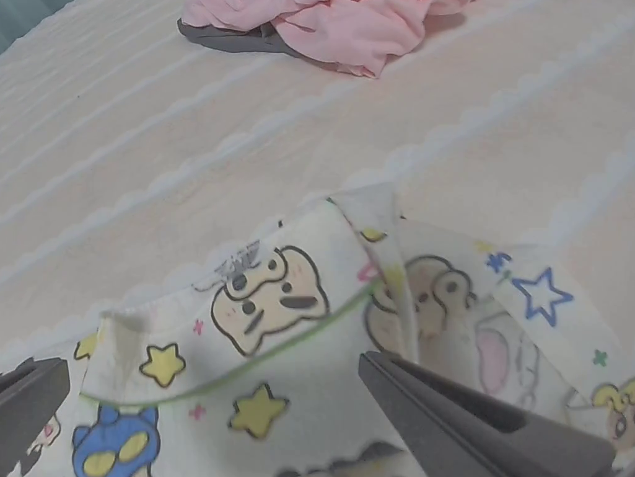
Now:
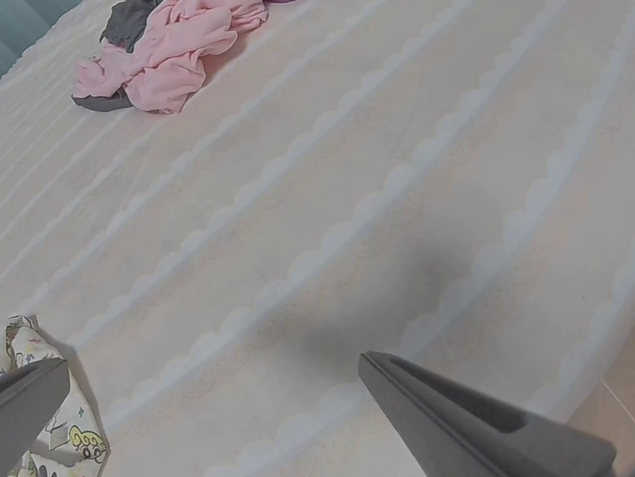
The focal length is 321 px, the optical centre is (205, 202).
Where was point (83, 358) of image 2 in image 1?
hidden
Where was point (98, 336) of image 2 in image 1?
hidden
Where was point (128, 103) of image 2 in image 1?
[280, 47]
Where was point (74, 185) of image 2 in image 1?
[175, 146]
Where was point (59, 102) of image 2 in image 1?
[147, 32]
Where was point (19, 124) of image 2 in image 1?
[85, 53]
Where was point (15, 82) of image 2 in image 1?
[83, 11]
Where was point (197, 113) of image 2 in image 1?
[414, 87]
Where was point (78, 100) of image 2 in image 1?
[188, 28]
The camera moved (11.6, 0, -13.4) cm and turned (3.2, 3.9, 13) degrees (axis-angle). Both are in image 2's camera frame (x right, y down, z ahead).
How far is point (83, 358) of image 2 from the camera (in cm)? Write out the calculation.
In image 1: hidden, so can't triangulate
Estimated depth ~ 25.0 cm
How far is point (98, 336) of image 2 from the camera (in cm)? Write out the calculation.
In image 1: hidden, so can't triangulate
Estimated depth ~ 25.5 cm
